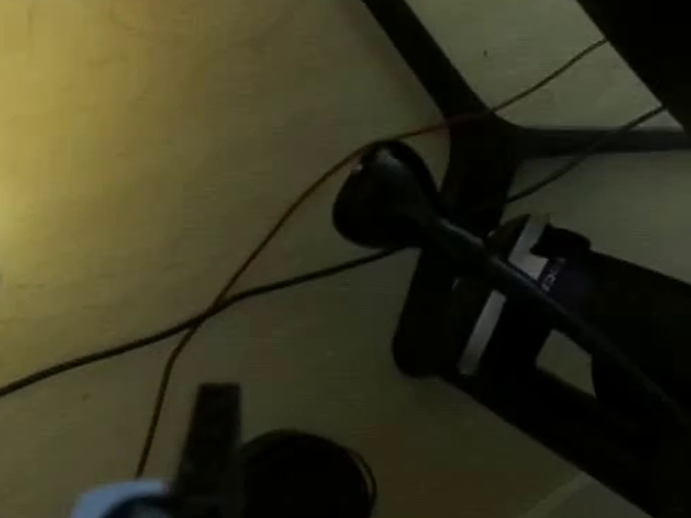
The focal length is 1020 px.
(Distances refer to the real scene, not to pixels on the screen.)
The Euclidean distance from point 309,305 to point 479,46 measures 23.2 cm.
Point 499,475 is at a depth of 76.8 cm.
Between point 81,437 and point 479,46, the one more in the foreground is point 81,437.
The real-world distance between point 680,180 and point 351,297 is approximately 32.5 cm.
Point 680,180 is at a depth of 85.2 cm.
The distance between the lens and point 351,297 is 70.0 cm.
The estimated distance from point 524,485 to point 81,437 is 34.9 cm.
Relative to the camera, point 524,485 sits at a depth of 78.1 cm.
